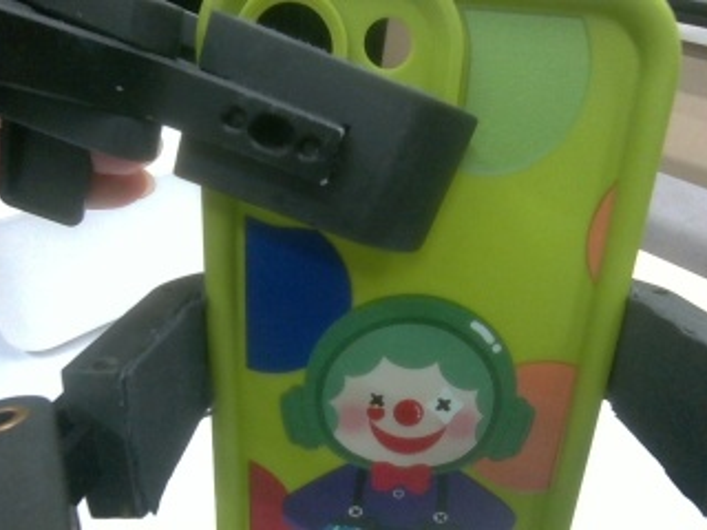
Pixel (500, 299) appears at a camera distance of 3 in.
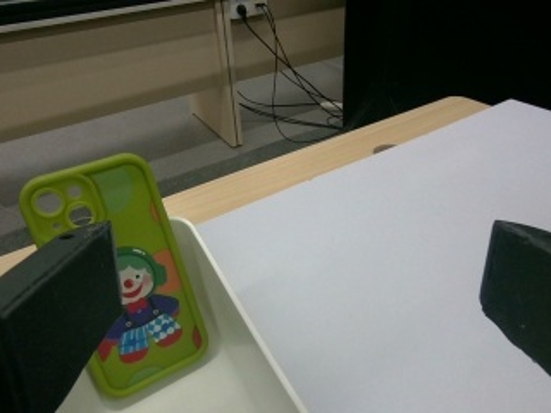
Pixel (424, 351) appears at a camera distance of 11 in.
